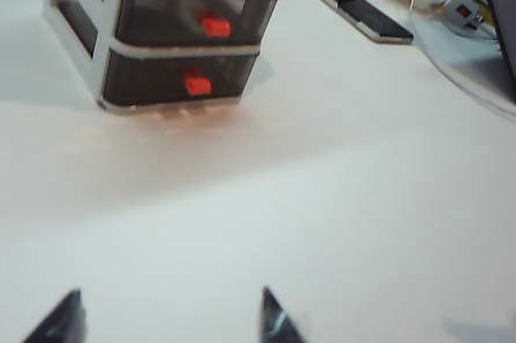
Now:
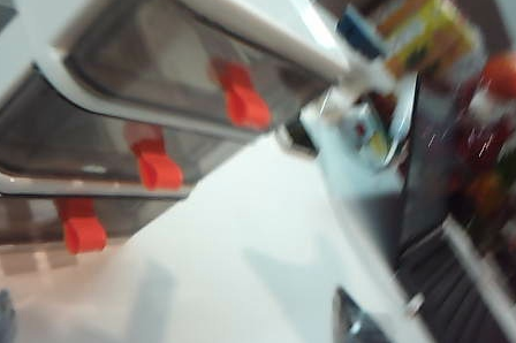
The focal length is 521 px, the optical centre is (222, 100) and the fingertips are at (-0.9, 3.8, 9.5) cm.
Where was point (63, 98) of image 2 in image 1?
out of view
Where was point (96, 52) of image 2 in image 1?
out of view
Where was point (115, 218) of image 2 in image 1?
[216, 77]
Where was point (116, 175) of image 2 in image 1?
[198, 42]
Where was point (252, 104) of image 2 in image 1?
out of view
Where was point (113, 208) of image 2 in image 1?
[210, 69]
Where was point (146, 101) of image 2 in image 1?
out of view
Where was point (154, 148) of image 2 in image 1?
[209, 15]
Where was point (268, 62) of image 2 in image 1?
out of view
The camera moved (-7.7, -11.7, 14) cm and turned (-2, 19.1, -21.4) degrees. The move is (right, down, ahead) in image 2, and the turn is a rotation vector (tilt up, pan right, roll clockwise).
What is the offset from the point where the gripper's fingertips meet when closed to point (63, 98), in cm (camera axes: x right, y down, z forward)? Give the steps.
In image 1: out of view, so can't triangulate
Depth by eye ≈ 16.5 cm
Right of the camera = (x - centre x) * depth / focal length = (63 - 222) * 16.5 / 521 = -5.0 cm
Down from the camera = (y - centre y) * depth / focal length = (98 - 100) * 16.5 / 521 = -0.1 cm
From the fingertips = (right, down, depth) - fingertips = (-5.0, -0.1, 16.5) - (-0.9, 3.8, 9.5) = (-4.1, -3.9, 7.0) cm
Between the fingers? no
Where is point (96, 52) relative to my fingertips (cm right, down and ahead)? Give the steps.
In image 1: out of view, so can't triangulate
Depth by eye ≈ 15.2 cm
Right of the camera = (x - centre x) * depth / focal length = (96 - 222) * 15.2 / 521 = -3.7 cm
Down from the camera = (y - centre y) * depth / focal length = (52 - 100) * 15.2 / 521 = -1.4 cm
From the fingertips = (right, down, depth) - fingertips = (-3.7, -1.4, 15.2) - (-0.9, 3.8, 9.5) = (-2.8, -5.2, 5.7) cm
Between the fingers? no
